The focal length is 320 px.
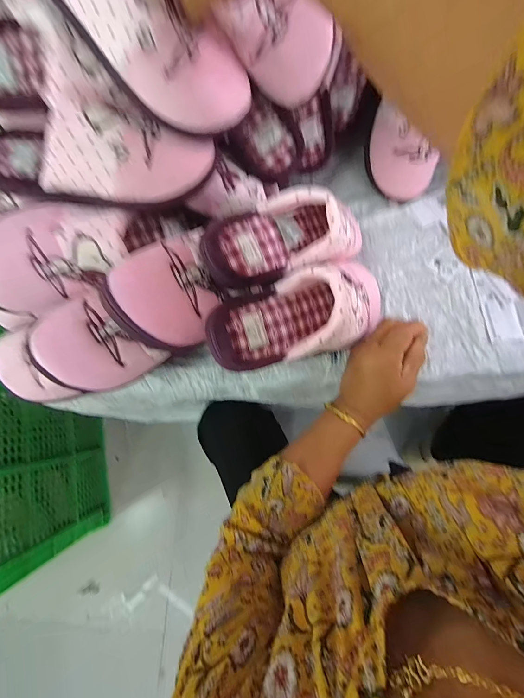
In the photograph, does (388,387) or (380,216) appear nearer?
(388,387)

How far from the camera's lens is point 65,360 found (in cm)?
30.9

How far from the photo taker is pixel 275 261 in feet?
1.155

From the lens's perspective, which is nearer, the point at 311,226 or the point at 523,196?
the point at 523,196

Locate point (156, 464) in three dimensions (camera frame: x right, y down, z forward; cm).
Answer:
(-29.4, 32.1, 89.1)

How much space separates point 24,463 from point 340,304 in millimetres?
673

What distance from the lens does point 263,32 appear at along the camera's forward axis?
0.280 meters

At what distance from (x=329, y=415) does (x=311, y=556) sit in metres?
0.148

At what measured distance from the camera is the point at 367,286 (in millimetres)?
390

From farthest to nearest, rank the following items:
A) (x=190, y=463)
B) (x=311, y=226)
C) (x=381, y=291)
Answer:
1. (x=190, y=463)
2. (x=381, y=291)
3. (x=311, y=226)

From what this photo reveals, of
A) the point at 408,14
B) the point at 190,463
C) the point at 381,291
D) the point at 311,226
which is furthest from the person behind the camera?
the point at 190,463

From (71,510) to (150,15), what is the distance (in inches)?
34.07

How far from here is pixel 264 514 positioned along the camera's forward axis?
0.332m

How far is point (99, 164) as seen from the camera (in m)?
0.299

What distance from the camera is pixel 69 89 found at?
288 millimetres

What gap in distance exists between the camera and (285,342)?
1.117 feet

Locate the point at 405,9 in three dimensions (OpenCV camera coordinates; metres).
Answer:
(0.070, -0.165, 0.156)

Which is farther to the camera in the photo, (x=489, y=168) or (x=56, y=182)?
(x=56, y=182)

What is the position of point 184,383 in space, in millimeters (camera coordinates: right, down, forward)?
(-102, 45, 421)

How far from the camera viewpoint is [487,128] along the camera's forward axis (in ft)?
0.523

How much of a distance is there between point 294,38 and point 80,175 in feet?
0.768

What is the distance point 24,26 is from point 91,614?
44.00 inches

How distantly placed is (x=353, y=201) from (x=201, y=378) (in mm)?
334
